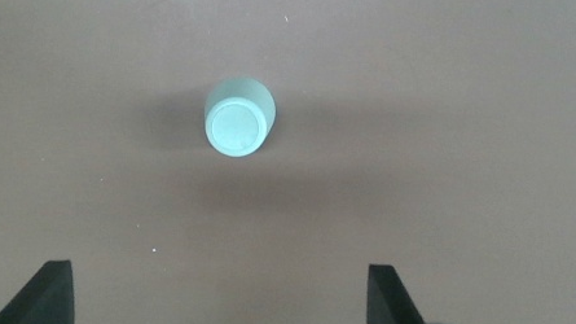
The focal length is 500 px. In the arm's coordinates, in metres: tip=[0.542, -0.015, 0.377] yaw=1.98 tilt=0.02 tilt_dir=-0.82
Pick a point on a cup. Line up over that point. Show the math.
Cup: pixel (240, 121)
Spot straight below the gripper: (249, 117)
Offset right in the picture ≈ -0.009 m
Offset up in the picture ≈ -0.003 m
Picture right, in the arm's axes = (cos(yaw), sin(yaw)) = (cos(1.98), sin(1.98)) = (-0.398, 0.917)
Picture up, in the arm's axes = (-sin(yaw), cos(yaw)) = (-0.917, -0.398)
Move = offset right × picture right + offset up × picture up = -0.009 × (-0.398, 0.917) + (-0.003) × (-0.917, -0.398) = (0.006, -0.007) m
Target = tip + move = (0.542, -0.015) + (0.006, -0.007) = (0.548, -0.022) m
Length of the move = √(0.006² + (-0.007)²) = 0.009 m
Lined up already (within 0.02 m)? 0.009 < 0.02, so yes
